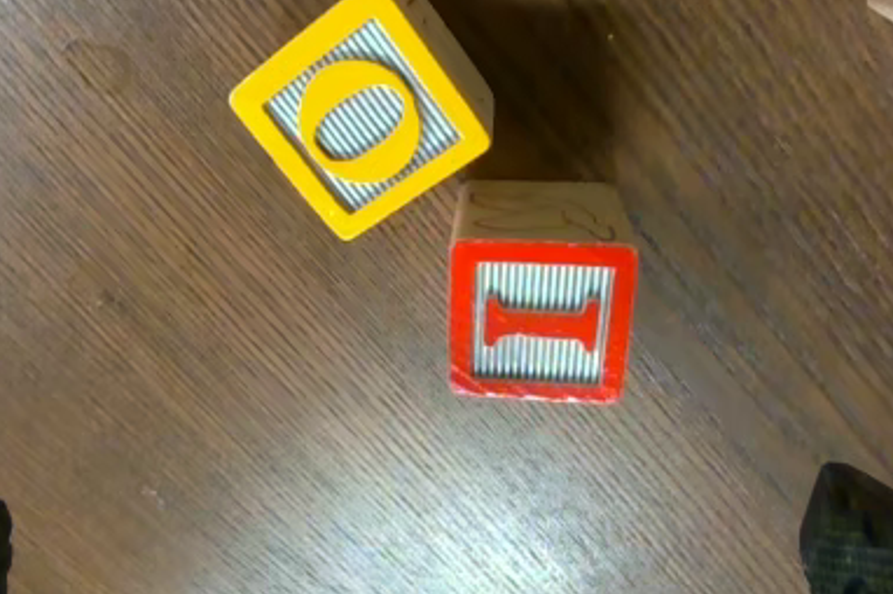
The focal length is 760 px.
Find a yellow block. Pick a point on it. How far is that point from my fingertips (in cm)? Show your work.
Where the fingertips would meet: pixel (373, 527), depth ≈ 9.5 cm
Yellow block: pixel (405, 59), depth ≈ 11.3 cm
Ahead = object depth − fingertip depth = 11.3 − 9.5 = 1.8 cm
Right of the fingertips ≈ 0.5 cm
Down from the fingertips ≈ -6.3 cm
Straight-line distance = √(ahead² + right² + down²) = √(1.8² + 0.5² + (-6.3)²) = 6.6 cm
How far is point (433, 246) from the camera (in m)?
0.157
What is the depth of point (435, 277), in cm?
15.9
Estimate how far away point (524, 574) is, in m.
0.189
